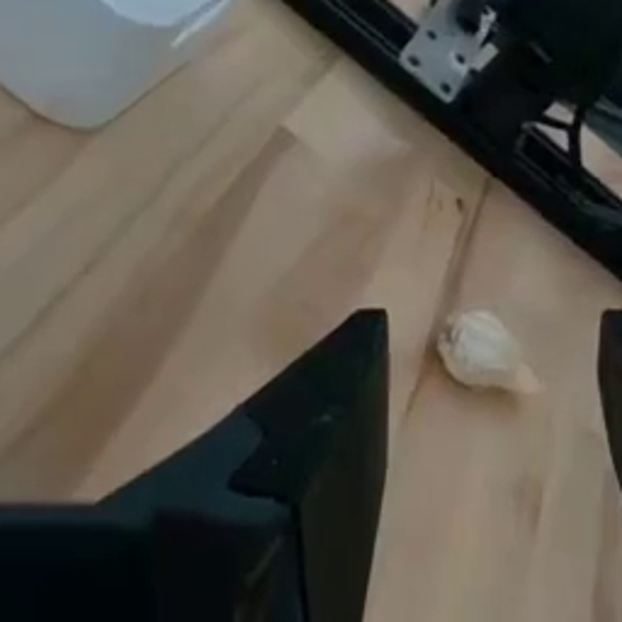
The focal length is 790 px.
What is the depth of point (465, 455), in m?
0.408
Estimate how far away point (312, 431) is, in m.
0.070
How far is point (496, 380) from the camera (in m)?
0.435
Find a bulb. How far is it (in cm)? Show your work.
Pixel: (482, 351)
Edge pixels: (457, 312), (498, 389)
Apparent size = sqrt((498 - 457)^2 + (389 - 312)^2) = 87 px
Actual size: about 4.8 cm
Depth = focal length * actual size / apparent size = 790 * 4.8 / 87 = 43.6 cm
